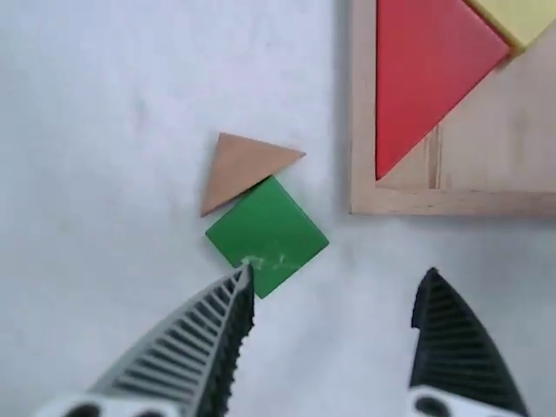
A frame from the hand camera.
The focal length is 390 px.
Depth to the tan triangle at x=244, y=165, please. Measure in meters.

The camera is 0.148 meters from the tan triangle at x=244, y=165.

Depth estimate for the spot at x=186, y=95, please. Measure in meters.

0.157 meters, roughly.

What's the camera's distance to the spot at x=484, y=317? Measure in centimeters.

About 15.3 centimeters from the camera.

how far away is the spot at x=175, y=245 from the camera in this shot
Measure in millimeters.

The camera is 160 millimeters from the spot at x=175, y=245.

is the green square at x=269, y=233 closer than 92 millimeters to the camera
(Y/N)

N.

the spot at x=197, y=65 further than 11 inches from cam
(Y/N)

N.

